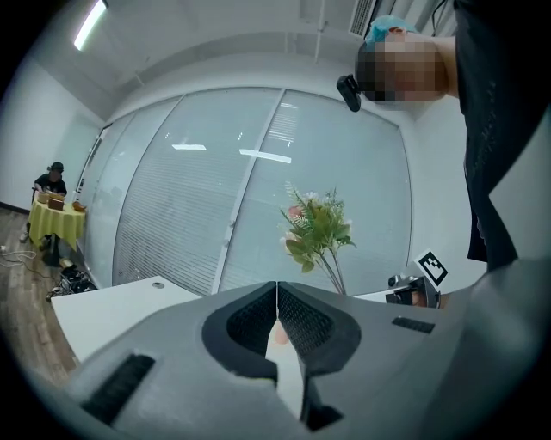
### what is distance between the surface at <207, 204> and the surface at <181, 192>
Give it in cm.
Best guess: 22.3cm.

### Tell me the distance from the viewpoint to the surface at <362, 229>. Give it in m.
Depth: 0.635m.

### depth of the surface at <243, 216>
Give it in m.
Around 0.667m.

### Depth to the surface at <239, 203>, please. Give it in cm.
I'd say 67.6cm.

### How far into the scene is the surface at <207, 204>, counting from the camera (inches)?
Maybe 26.9in.

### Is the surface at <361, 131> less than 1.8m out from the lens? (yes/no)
yes

